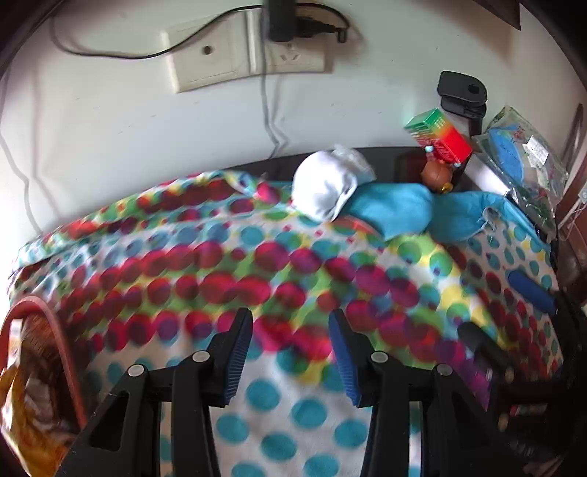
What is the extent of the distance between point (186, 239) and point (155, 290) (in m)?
0.061

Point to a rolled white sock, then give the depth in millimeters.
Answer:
(324, 190), 190 millimeters

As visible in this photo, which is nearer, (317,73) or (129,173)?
(317,73)

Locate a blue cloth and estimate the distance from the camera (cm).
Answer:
(399, 209), 20.0 cm

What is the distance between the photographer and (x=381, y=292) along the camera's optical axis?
0.577 feet

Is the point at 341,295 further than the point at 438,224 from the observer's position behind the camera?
No

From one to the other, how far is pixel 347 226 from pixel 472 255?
6.02 inches

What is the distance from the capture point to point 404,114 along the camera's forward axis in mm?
273

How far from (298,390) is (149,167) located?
0.306m

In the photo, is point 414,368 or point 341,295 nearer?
point 414,368

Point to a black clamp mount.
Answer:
(462,95)

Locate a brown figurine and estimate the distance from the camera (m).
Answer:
(436, 176), 0.225 m

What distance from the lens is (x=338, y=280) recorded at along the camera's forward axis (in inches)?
7.22

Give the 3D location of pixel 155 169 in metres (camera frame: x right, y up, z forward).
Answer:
(-0.181, 0.114, 0.249)

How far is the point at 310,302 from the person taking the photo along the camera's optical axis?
17.3 cm

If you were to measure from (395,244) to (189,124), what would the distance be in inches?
10.55

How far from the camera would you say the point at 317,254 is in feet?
0.653

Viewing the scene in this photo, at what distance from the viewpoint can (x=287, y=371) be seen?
14.5 cm

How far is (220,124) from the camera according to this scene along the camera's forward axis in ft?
0.767

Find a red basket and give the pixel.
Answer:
(40, 367)

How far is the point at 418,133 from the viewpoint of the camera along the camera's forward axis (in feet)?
0.842

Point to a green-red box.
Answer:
(440, 136)

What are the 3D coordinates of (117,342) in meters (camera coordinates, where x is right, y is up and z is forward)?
(-0.159, -0.082, 0.150)
